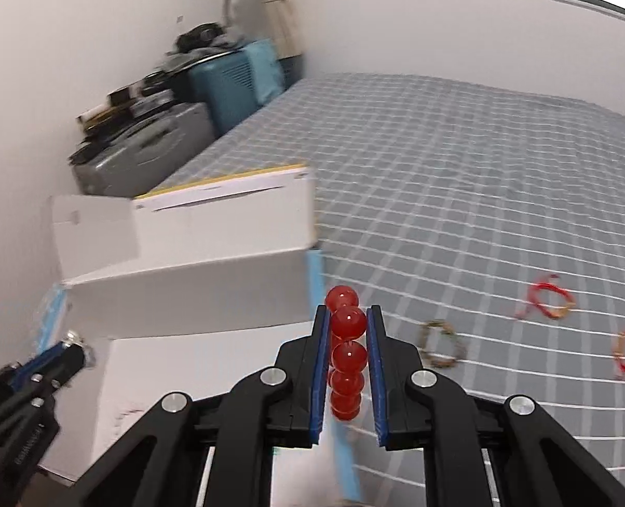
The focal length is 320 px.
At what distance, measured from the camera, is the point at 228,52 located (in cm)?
95.7

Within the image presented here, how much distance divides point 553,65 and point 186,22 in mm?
1357

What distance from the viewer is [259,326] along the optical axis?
0.392 metres

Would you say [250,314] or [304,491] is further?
[250,314]

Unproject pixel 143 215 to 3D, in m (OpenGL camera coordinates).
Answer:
(-0.320, 0.067, -0.539)

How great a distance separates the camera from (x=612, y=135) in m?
0.593

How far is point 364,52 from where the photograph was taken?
1047mm

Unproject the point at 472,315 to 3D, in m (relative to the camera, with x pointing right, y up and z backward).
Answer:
(0.195, -0.080, -0.356)

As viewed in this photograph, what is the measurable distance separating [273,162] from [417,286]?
51.7cm

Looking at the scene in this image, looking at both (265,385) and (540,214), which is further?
(540,214)

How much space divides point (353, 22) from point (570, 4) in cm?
81.1

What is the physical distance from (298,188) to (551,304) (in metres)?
0.430

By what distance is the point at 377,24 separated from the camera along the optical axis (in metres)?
0.944

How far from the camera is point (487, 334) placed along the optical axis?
331 mm

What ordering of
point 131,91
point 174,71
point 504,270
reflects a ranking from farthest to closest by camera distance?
point 174,71 > point 131,91 > point 504,270

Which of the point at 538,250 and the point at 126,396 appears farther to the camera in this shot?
the point at 538,250

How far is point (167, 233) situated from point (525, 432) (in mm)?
585

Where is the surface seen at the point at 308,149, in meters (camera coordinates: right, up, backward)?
(-0.015, 0.267, -0.797)

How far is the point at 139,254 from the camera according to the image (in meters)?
0.546

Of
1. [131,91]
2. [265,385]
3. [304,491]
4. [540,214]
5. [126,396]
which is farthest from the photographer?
[131,91]

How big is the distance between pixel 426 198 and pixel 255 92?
0.818 metres

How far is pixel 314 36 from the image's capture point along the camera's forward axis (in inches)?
42.82

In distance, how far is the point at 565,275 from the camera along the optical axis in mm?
366
